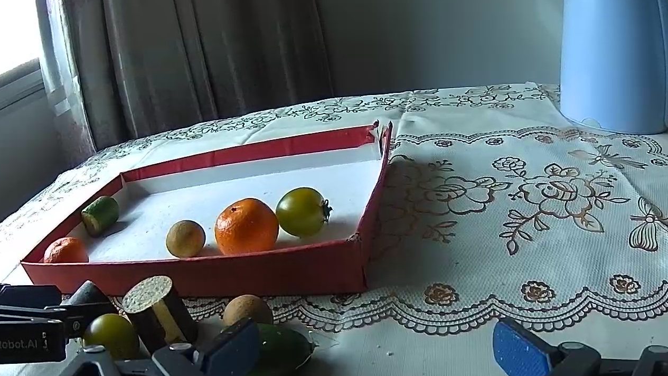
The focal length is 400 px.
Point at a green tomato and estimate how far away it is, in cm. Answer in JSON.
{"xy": [302, 211], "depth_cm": 25.9}
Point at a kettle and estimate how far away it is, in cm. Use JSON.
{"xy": [622, 75], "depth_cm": 34.8}
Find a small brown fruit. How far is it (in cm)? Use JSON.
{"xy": [250, 306], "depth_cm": 18.5}
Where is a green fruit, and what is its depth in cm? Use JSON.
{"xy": [285, 349], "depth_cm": 16.3}
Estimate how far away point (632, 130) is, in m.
0.368
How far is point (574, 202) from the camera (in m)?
0.262
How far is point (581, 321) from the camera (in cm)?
17.2
